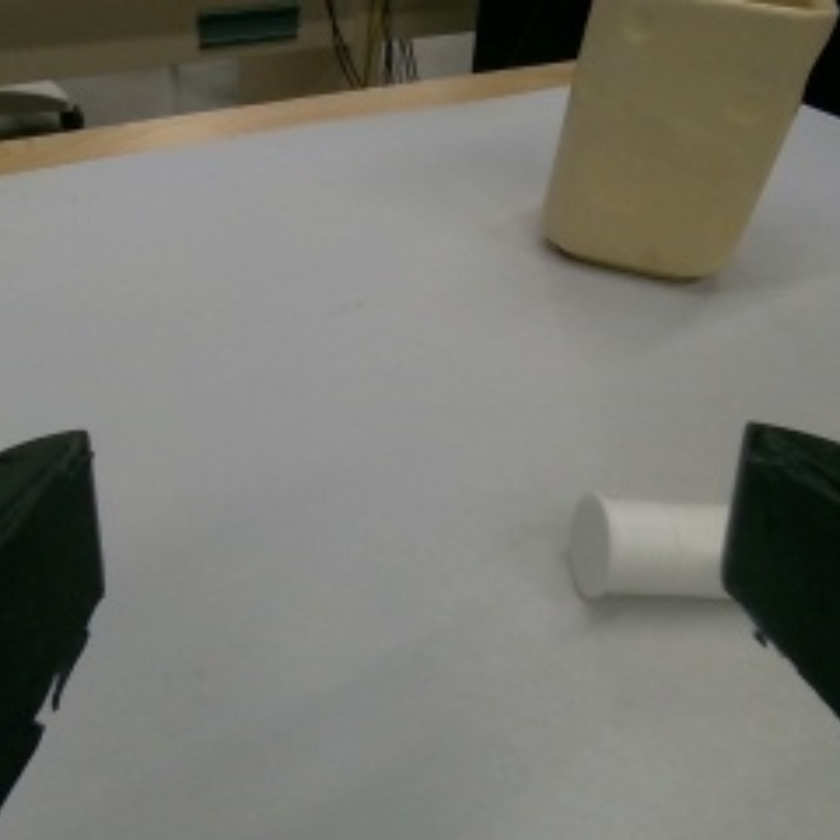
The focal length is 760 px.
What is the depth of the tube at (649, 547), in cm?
19.4
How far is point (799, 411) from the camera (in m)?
0.267
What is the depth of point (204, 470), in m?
0.230
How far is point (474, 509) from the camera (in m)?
0.224
